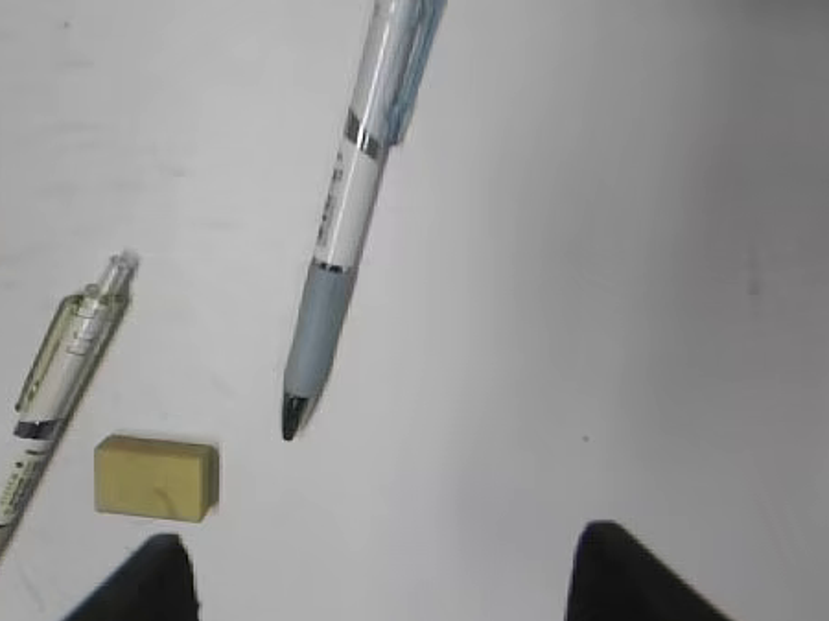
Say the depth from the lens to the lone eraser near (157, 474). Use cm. 26.5 cm
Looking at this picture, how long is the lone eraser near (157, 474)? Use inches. 1.4 in
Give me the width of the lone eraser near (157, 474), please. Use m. 0.024 m
